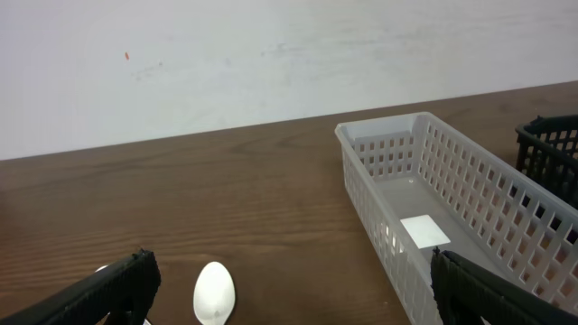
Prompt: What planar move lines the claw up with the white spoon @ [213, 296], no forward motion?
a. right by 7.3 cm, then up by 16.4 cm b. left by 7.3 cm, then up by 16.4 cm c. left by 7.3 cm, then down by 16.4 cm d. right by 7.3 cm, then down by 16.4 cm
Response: c.

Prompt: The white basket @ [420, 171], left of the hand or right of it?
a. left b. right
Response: b.

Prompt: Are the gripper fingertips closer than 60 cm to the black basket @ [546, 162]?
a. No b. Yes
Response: b.

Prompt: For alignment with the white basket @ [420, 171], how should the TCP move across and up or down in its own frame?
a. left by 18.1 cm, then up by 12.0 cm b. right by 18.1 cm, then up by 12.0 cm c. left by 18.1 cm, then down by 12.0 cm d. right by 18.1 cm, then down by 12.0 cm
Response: d.

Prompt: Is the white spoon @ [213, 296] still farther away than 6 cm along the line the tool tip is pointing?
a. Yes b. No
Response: a.

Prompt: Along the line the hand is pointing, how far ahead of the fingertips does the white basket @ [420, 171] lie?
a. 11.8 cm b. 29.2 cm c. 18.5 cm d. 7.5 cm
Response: b.

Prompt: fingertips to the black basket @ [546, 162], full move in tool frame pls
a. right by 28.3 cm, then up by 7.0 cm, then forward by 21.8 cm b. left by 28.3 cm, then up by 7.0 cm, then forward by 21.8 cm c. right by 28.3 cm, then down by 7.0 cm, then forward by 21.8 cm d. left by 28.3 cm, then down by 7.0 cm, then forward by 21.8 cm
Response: c.

